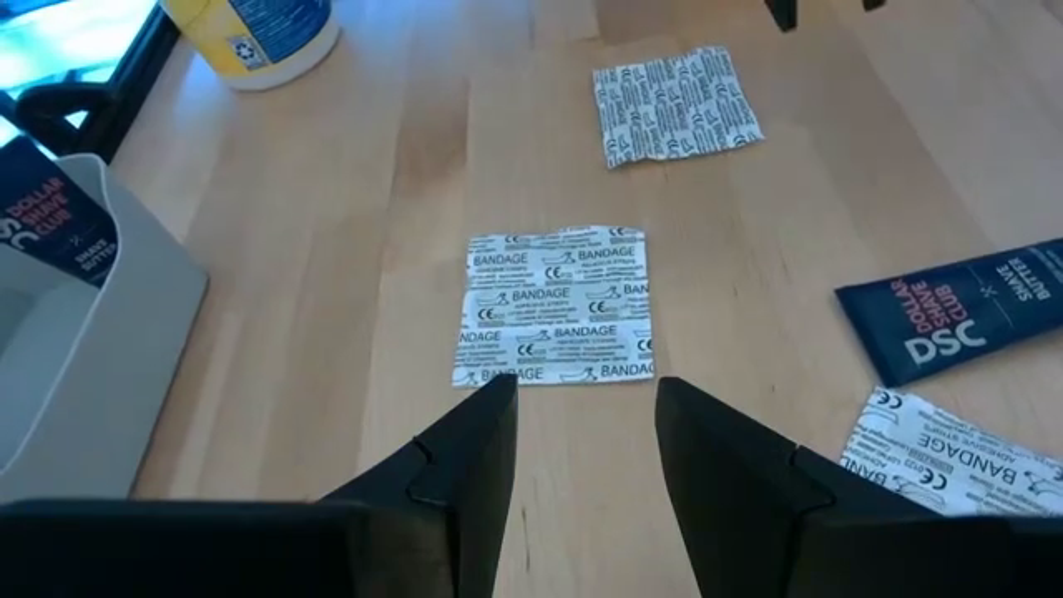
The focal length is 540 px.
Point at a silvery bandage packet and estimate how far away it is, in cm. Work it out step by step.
Position in the image: (673, 107)
Edges: (601, 123), (741, 93)
Apparent span = sqrt((741 - 601)^2 + (123 - 93)^2) = 143 px
Physical span: about 8.0 cm
Depth = focal length * physical span / apparent span = 540 * 8.0 / 143 = 30.2 cm
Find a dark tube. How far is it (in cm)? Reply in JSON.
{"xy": [935, 316], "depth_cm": 20.4}
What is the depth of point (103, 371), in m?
0.239
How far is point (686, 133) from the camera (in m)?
0.298
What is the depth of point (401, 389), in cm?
24.9
